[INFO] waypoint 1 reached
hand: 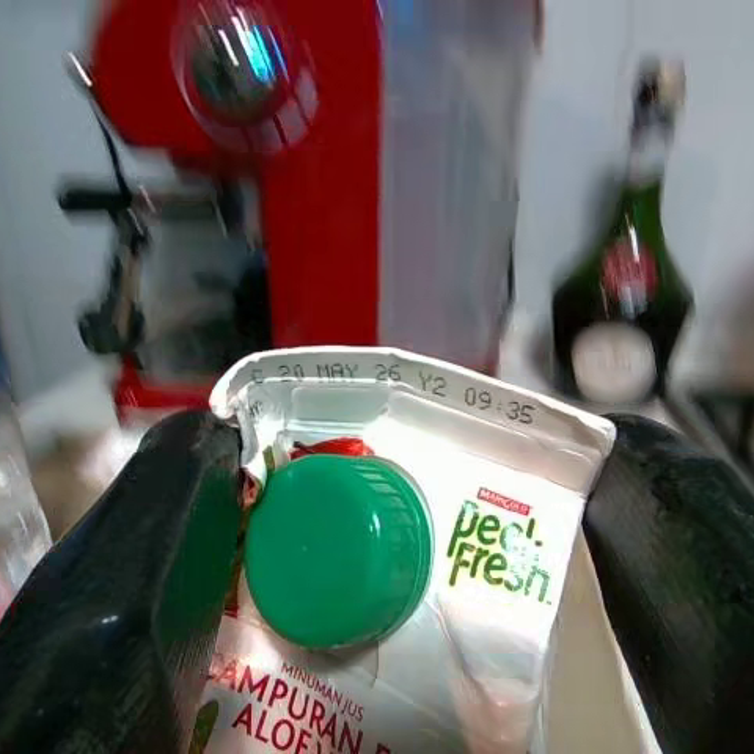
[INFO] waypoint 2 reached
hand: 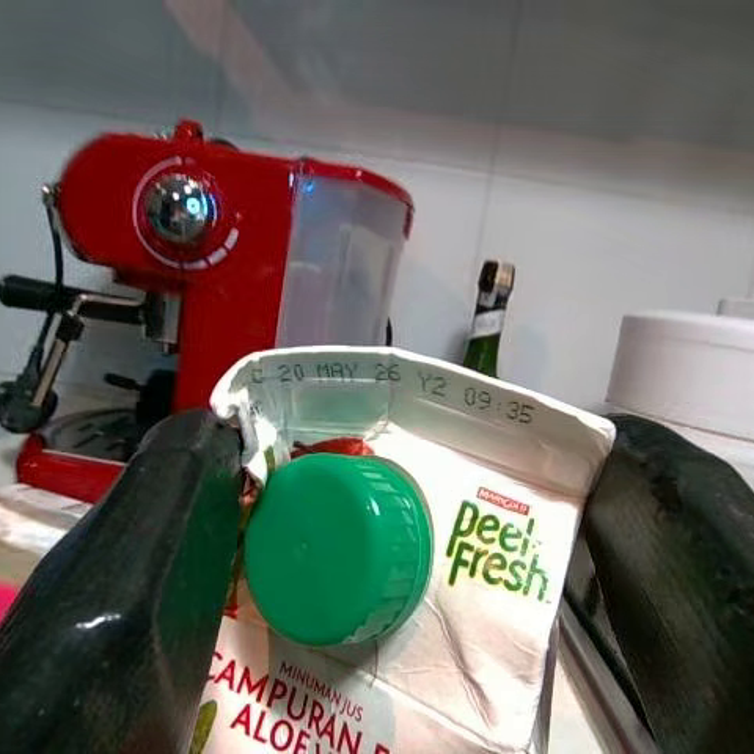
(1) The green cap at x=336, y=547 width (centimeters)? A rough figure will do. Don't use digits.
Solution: Three centimetres.
